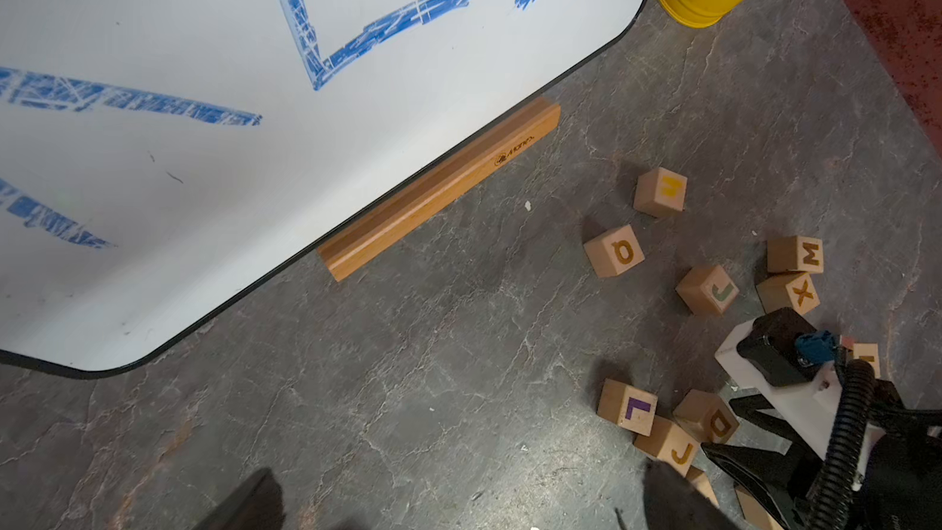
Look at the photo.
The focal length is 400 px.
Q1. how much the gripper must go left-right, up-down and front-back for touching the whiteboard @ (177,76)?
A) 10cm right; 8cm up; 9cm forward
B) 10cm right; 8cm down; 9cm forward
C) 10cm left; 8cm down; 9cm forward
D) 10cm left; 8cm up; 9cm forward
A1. D) 10cm left; 8cm up; 9cm forward

